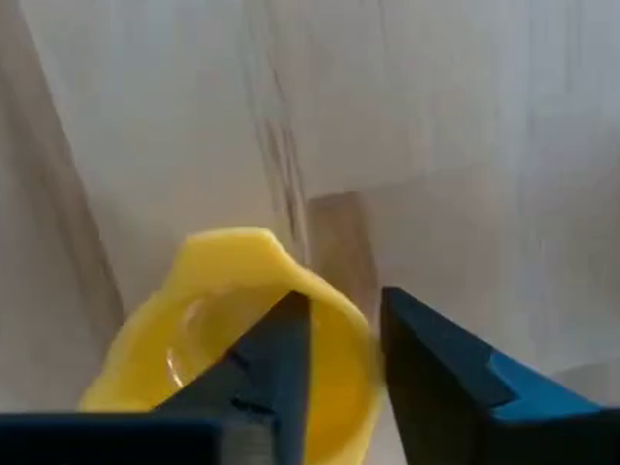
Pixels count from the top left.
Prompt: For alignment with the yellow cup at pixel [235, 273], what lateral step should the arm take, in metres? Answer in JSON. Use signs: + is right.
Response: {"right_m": -0.024}

